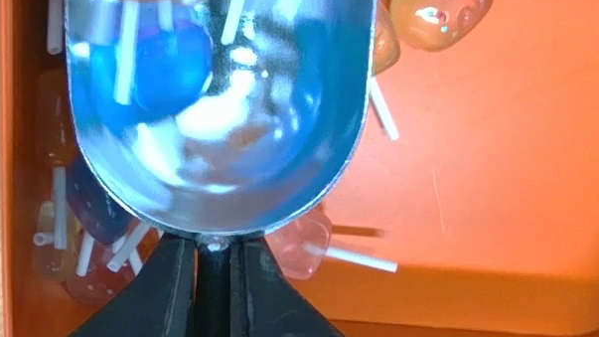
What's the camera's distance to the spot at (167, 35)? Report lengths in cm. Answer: Around 10.9 cm.
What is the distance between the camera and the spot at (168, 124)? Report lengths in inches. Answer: About 4.4 in from the camera.
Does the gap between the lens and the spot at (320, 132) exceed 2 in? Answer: yes
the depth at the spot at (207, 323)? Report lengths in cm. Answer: 10.6 cm or so.
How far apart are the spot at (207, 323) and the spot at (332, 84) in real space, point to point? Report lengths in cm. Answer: I'd say 4.7 cm.
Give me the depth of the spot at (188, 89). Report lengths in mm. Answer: It's 112 mm away.
